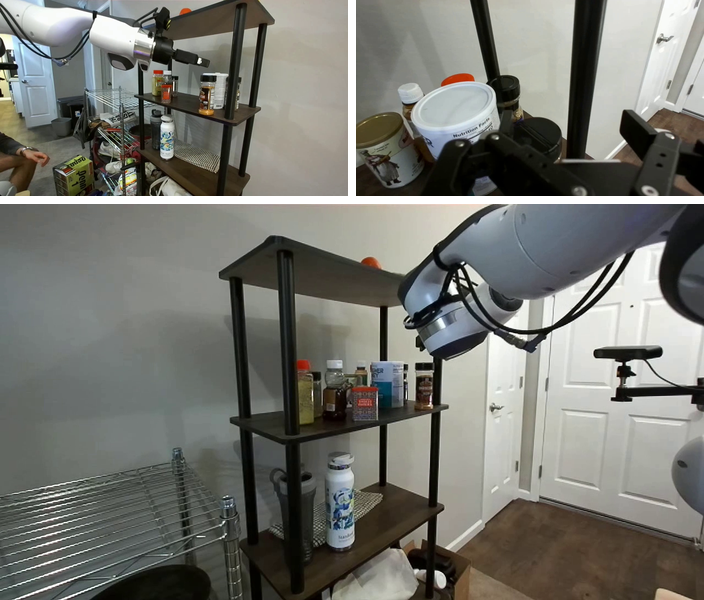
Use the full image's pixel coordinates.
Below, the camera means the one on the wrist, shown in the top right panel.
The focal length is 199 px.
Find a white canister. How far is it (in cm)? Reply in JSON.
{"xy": [454, 104], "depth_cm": 25.6}
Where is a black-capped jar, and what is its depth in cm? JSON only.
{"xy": [507, 90], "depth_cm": 29.2}
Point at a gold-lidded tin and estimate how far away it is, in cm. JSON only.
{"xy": [385, 158], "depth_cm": 28.2}
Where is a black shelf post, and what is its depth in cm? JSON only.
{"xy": [585, 79], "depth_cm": 22.5}
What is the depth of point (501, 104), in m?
0.301
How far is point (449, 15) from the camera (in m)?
0.462
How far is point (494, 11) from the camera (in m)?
0.532
